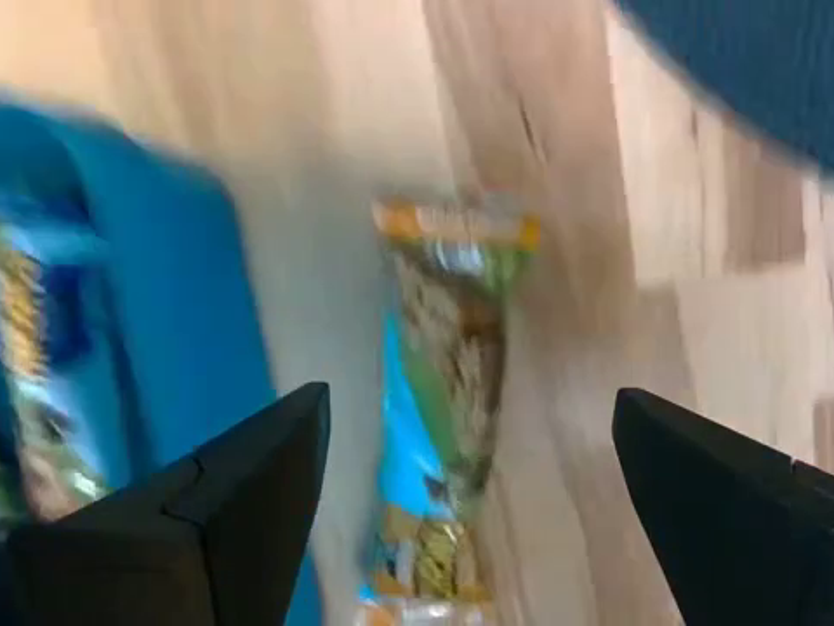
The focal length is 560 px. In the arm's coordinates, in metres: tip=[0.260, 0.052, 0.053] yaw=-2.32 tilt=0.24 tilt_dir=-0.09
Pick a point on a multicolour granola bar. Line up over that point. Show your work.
Multicolour granola bar: at (442, 409)
Where the gripper would land: (494, 363)
Offset right in the picture: about -0.013 m
Offset up in the picture: about -0.012 m
Picture right, in the arm's axes = (cos(yaw), sin(yaw)) = (cos(-2.32), sin(-2.32)) = (-0.681, -0.732)
Picture up, in the arm's axes = (-sin(yaw), cos(yaw)) = (0.732, -0.681)
Move = offset right * picture right + offset up * picture up = -0.013 * (-0.681, -0.732) + (-0.012) * (0.732, -0.681) = (0.000, 0.018) m
New position = tip + move = (0.260, 0.052) + (0.000, 0.018) = (0.260, 0.070) m
Length of the move = sqrt(0.000^2 + 0.018^2) = 0.018 m
Lined up before the move (within 0.02 m)? 0.018 < 0.02, so yes
